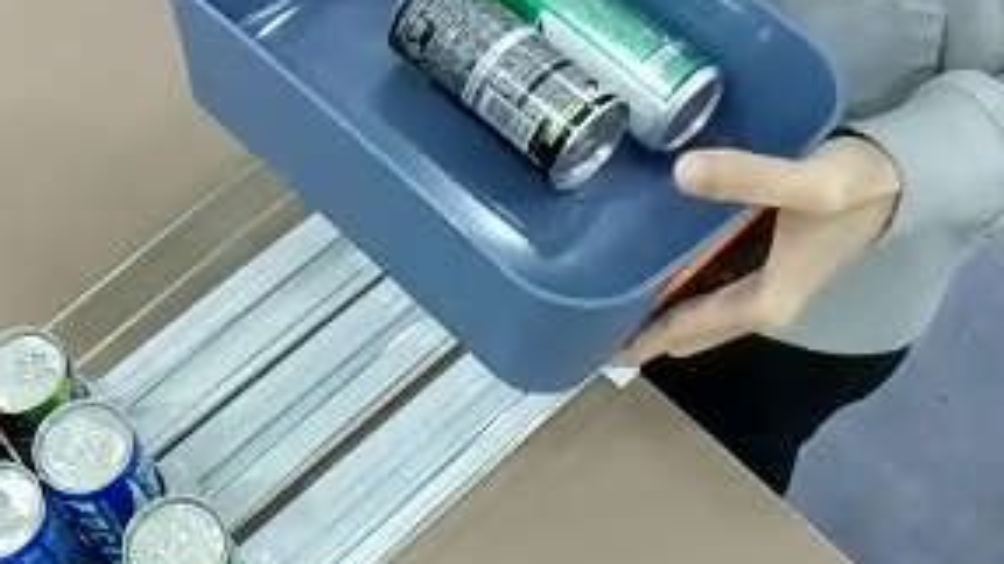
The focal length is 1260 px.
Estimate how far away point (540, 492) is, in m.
0.74
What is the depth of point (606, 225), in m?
0.57
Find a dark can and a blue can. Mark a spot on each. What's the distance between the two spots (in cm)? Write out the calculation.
Dark can: pixel (453, 33), depth ≈ 55.8 cm
Blue can: pixel (1, 520), depth ≈ 59.1 cm
Difference across the image ≈ 31.5 cm
Depth difference = 59.1 − 55.8 = 3.3 cm
Straight-line distance = √(difference across the image² + depth difference²) = √(31.5² + 3.3²) = 31.7 cm
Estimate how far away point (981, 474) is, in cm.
171.5
